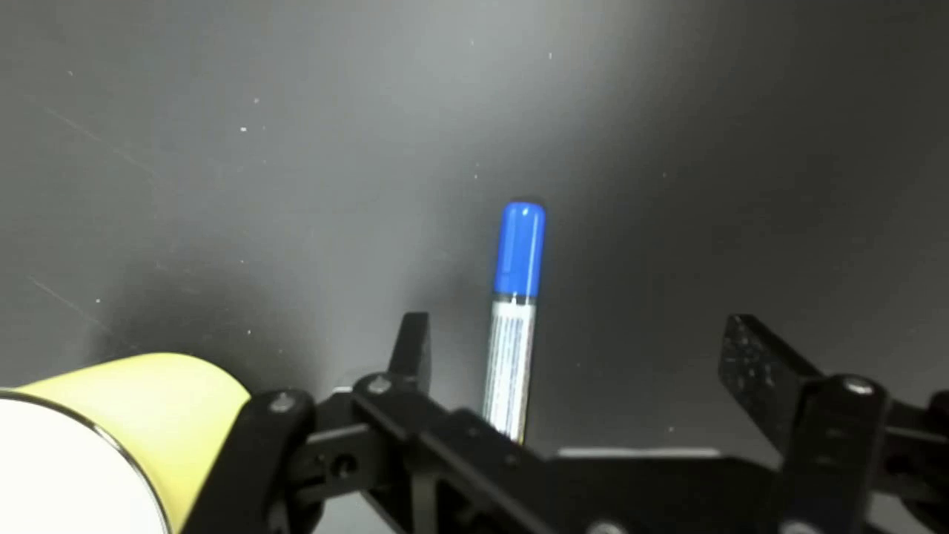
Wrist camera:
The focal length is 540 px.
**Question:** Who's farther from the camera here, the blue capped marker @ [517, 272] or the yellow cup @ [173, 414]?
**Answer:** the blue capped marker

